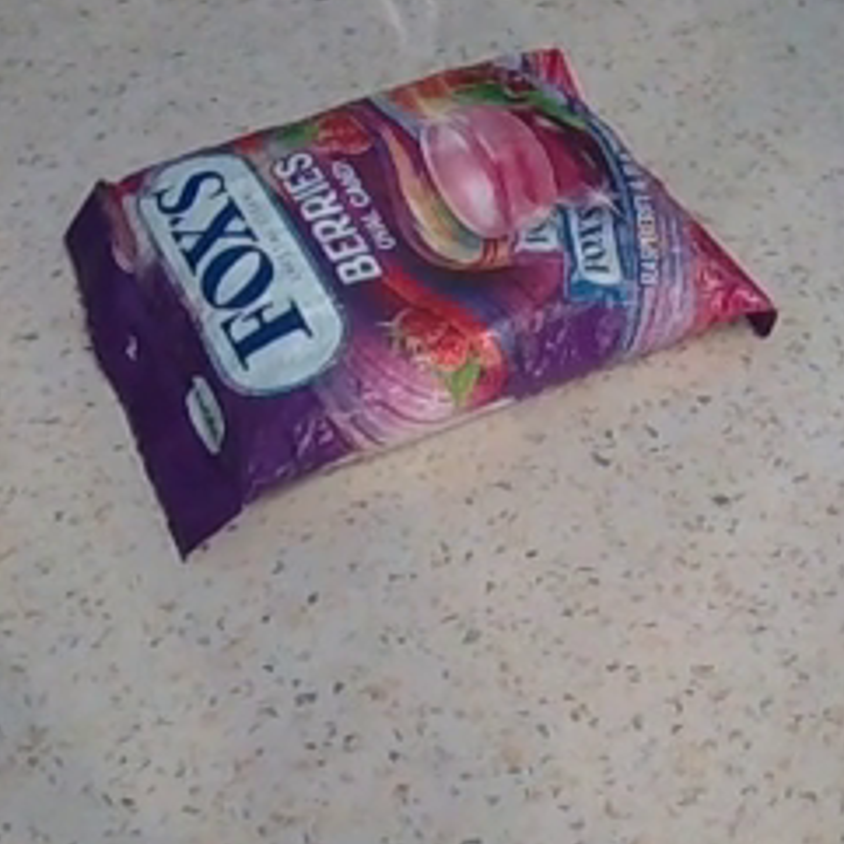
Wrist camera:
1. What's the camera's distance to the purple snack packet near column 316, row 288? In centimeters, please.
34.3
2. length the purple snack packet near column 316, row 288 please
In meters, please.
0.153
